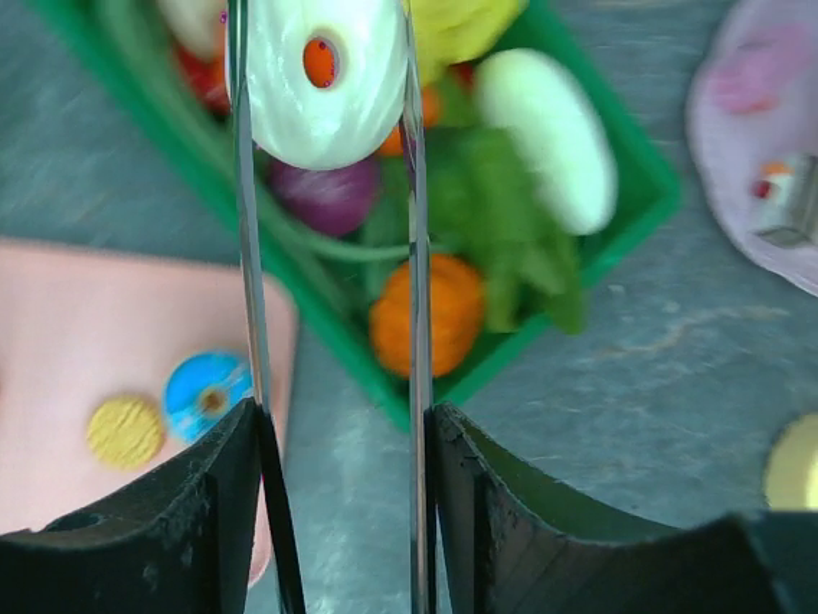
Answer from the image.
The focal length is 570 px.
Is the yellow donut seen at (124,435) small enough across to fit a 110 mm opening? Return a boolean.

True

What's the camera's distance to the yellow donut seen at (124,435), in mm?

About 368 mm

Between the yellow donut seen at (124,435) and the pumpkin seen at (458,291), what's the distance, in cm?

About 23.3 cm

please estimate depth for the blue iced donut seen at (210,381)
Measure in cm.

About 35.7 cm

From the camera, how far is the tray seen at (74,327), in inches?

About 14.7 in

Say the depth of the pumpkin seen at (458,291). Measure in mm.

About 332 mm

